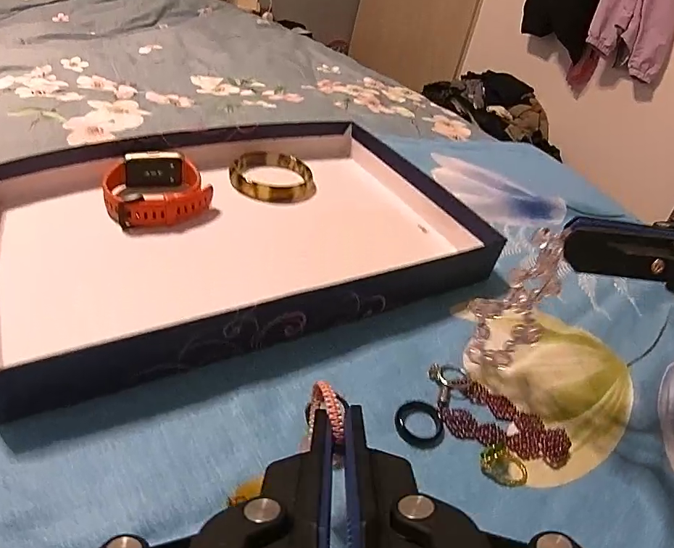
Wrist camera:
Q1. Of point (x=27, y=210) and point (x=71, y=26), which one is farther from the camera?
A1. Point (x=71, y=26) lies farther out.

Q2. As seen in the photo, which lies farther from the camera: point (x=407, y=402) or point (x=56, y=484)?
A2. It would be point (x=407, y=402).

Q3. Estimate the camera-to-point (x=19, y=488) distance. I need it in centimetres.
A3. Maybe 12.1 centimeters.

